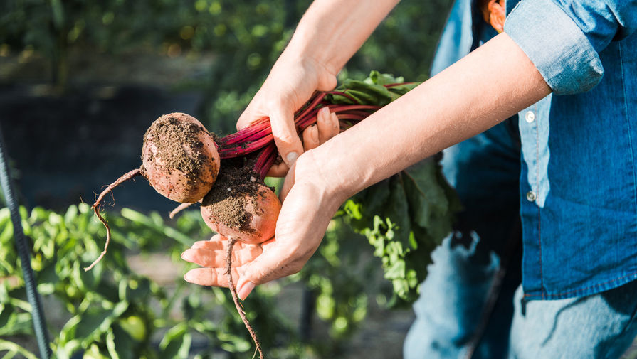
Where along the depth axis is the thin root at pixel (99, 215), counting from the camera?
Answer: ~27.2 in
